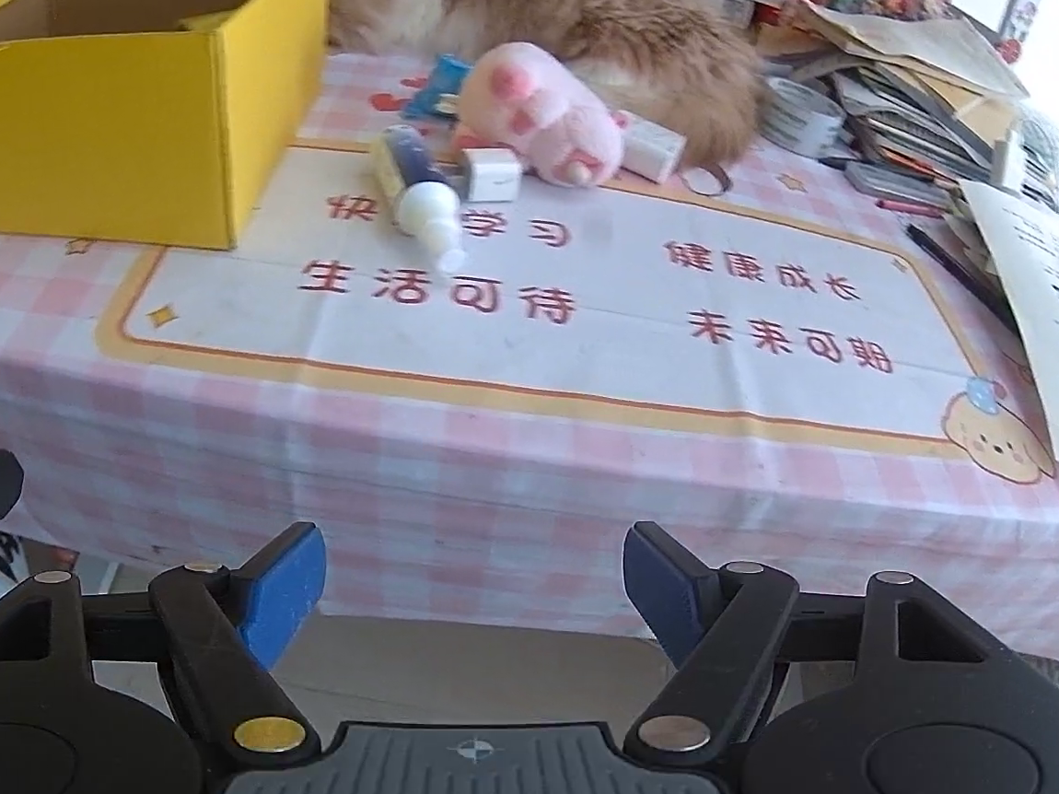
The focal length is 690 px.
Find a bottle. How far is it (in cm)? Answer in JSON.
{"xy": [422, 197], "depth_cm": 33.9}
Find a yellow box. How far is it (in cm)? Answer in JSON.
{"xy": [59, 101], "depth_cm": 26.5}
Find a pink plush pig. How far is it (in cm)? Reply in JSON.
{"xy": [524, 101], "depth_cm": 37.6}
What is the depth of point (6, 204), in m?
0.307
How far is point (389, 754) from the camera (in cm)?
5.4
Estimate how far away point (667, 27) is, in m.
0.482
